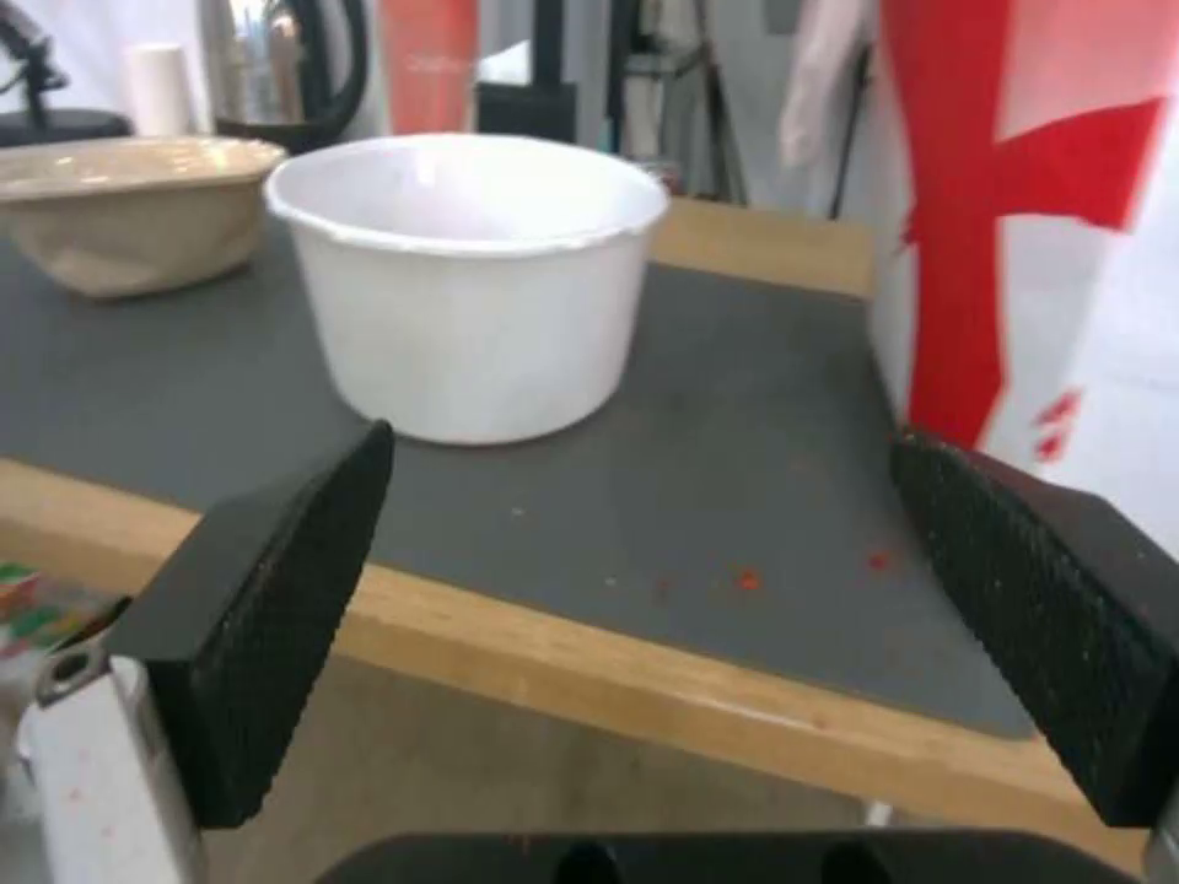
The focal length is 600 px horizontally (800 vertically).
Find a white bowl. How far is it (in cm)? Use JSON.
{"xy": [474, 283], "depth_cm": 28.0}
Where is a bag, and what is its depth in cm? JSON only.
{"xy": [1019, 184], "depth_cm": 22.0}
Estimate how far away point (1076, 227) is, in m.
0.20
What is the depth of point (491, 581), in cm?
25.8
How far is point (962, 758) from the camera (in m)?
0.21
